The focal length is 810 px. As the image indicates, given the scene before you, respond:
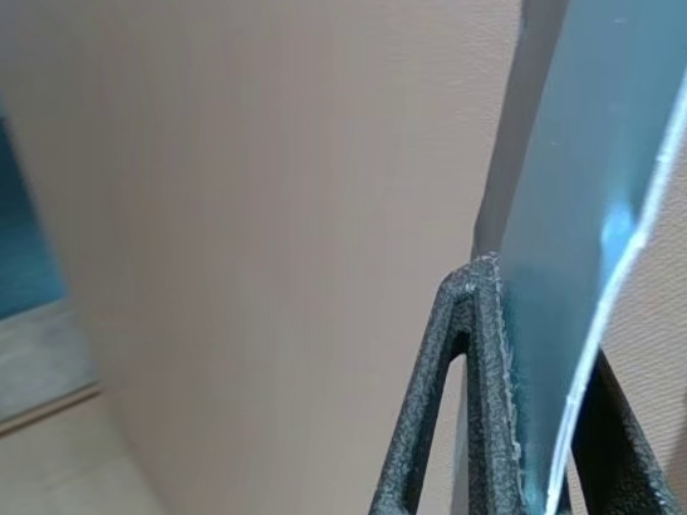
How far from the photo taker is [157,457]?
102.0 centimetres

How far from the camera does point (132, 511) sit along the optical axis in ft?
3.759

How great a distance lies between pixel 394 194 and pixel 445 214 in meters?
0.029

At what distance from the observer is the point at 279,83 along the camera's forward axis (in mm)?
334

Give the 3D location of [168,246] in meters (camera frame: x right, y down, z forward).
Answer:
(-0.118, -0.006, 0.573)

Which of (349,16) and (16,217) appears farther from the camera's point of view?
(16,217)

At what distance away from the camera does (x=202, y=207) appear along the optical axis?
0.477 m

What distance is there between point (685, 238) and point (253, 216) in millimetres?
268

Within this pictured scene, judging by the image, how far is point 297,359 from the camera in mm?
439

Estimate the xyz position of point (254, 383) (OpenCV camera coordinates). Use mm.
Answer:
(-57, 82, 527)

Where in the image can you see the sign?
(589, 190)

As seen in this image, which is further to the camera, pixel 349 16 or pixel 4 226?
pixel 4 226

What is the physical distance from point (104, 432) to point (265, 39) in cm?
104.1

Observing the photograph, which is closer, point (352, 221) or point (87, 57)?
point (352, 221)

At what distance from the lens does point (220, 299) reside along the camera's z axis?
1.692 ft

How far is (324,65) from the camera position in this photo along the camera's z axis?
11.72 inches

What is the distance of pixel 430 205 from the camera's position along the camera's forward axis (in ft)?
0.884

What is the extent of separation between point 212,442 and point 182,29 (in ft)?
1.329
